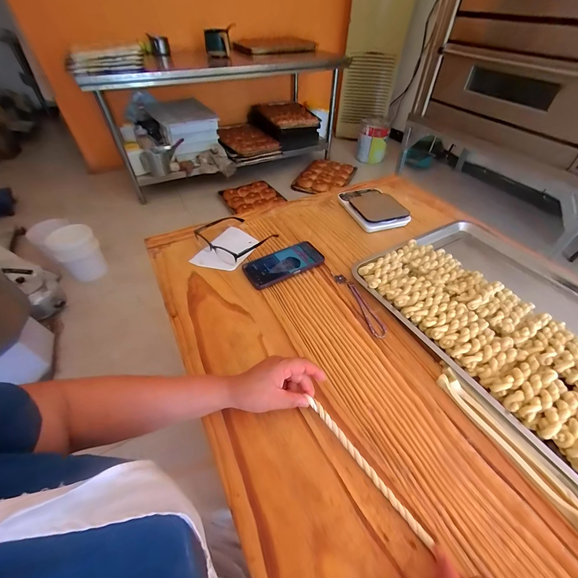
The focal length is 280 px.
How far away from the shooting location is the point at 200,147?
2.27 metres

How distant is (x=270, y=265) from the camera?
57.9cm

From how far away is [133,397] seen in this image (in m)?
0.34

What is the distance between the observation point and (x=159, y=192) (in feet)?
7.02

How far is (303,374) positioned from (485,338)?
0.29 m

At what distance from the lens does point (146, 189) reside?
2.09 meters

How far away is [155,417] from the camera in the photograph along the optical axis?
1.151 ft

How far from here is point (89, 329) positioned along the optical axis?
142.7 centimetres

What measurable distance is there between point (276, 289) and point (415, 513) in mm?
375

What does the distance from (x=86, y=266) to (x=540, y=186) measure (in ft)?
8.67

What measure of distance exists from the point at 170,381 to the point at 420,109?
74.75 inches

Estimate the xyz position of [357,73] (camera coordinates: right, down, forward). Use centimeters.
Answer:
(49.3, -154.3, 203.3)

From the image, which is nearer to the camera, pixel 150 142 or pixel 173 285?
pixel 173 285

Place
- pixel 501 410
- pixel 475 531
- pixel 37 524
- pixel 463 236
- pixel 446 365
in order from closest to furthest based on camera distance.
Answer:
pixel 37 524
pixel 475 531
pixel 501 410
pixel 446 365
pixel 463 236

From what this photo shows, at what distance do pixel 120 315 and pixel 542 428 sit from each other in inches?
63.39

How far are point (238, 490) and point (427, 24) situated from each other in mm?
2585

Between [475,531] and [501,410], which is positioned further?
[501,410]

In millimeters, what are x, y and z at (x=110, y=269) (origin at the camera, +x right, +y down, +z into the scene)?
(-904, -100, 1434)

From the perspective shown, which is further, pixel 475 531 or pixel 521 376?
pixel 521 376

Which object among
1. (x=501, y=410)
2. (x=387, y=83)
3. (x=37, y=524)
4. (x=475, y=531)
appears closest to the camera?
(x=37, y=524)

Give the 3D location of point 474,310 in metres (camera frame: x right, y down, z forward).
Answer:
(0.311, 0.036, 0.474)

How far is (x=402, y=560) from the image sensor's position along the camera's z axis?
0.955 ft

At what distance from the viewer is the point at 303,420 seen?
1.246ft
